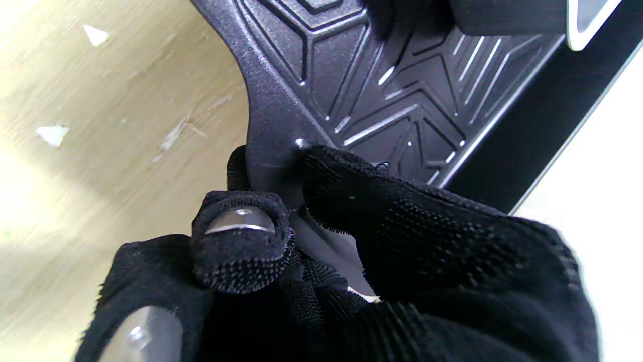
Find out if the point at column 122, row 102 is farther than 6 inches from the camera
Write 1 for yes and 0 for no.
1
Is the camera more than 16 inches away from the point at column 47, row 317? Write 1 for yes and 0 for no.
0
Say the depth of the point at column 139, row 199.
10.5 inches.
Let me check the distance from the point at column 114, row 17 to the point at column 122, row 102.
Straight line: 2.4 inches.
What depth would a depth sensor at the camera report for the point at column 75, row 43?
7.3 inches.
